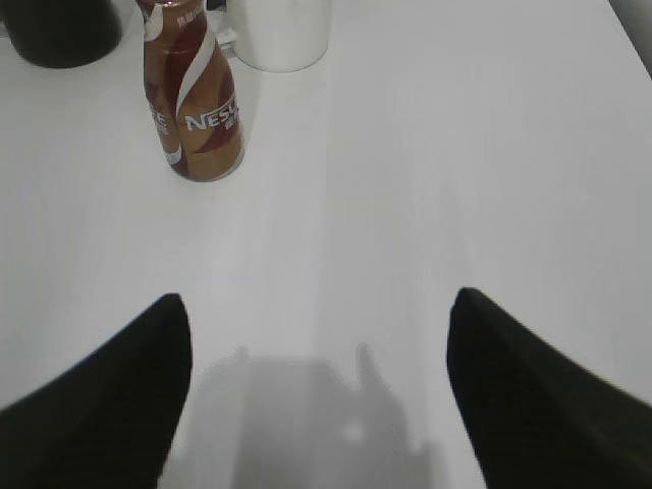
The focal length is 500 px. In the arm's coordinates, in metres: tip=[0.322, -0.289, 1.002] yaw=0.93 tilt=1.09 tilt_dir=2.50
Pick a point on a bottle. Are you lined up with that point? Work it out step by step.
Bottle: pixel (188, 78)
Going straight down, the gripper lands at: (319, 479)
Gap right in the image ≈ -0.074 m
Gap up in the image ≈ 0.194 m
Image right, in the arm's axes = (cos(yaw), sin(yaw)) = (cos(0.93), sin(0.93)) = (0.598, 0.802)
Image up, in the arm's axes = (-sin(yaw), cos(yaw)) = (-0.802, 0.598)
Move = gap right × image right + gap up × image up = -0.074 × (0.598, 0.802) + 0.194 × (-0.802, 0.598) = (-0.200, 0.057) m
New position = tip + move = (0.322, -0.289) + (-0.200, 0.057) = (0.122, -0.232) m
Length of the move = √((-0.200)² + 0.057²) = 0.208 m
Lined up (within 0.02 m)? 0.208 ≥ 0.02, so no
